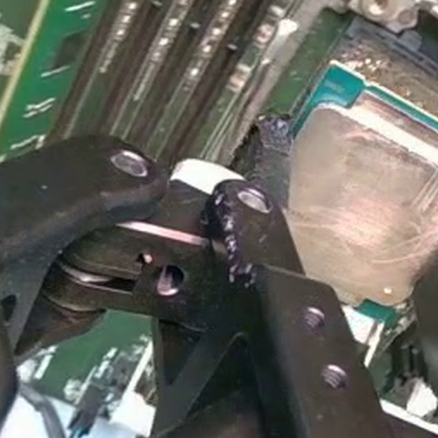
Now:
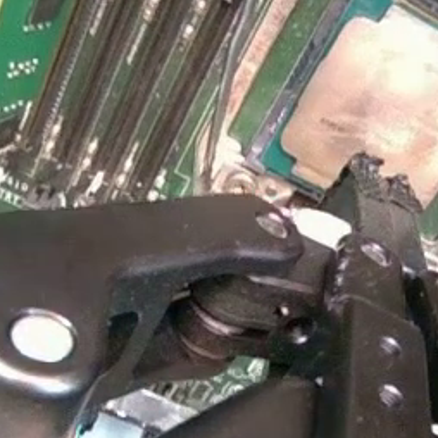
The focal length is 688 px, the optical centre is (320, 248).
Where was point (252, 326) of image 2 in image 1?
moved
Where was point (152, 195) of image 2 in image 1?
hidden
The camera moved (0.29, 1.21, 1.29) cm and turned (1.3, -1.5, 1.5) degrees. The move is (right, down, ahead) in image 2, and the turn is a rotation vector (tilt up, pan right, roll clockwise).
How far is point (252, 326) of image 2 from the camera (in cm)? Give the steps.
Match in image 1: it moved, so can't triangulate
Depth ≈ 10.9 cm
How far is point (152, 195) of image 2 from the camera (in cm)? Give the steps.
Match in image 1: hidden, so can't triangulate
Depth ≈ 18.8 cm
